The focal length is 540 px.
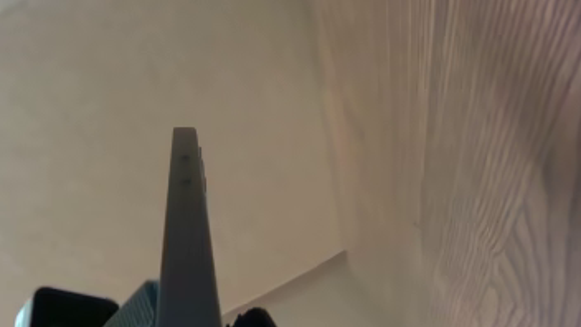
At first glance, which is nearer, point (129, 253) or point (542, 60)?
point (542, 60)

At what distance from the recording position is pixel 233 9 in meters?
0.462

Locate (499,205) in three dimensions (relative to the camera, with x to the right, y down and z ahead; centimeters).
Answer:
(13.8, 2.9, 38.6)

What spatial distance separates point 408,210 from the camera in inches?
21.66

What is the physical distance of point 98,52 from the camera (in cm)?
42.1

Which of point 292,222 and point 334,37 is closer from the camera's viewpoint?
point 334,37

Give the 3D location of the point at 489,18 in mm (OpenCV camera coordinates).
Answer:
(99, -73, 291)

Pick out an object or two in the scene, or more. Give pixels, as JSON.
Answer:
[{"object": "phone", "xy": [185, 245]}]

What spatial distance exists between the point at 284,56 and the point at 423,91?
0.180 metres

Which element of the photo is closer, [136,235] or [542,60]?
[542,60]

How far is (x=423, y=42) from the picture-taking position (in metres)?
0.357

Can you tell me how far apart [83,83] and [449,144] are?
0.292 m

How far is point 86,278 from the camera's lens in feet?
2.081

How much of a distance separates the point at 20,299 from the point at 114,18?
38.4cm

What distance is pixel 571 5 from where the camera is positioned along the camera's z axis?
24.2 centimetres

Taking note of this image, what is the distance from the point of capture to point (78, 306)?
0.218 m

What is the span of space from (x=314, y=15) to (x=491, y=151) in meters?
0.213

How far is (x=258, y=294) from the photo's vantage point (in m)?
0.910
